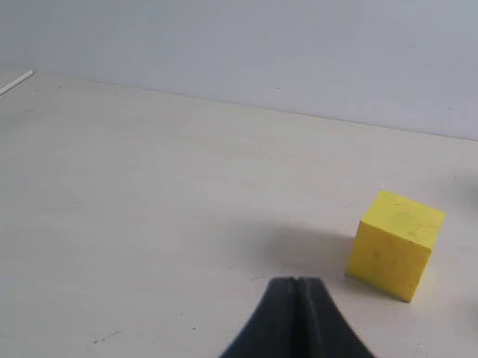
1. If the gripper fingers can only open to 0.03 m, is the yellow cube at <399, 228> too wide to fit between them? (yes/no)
Yes.
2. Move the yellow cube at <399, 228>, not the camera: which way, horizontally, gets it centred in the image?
left
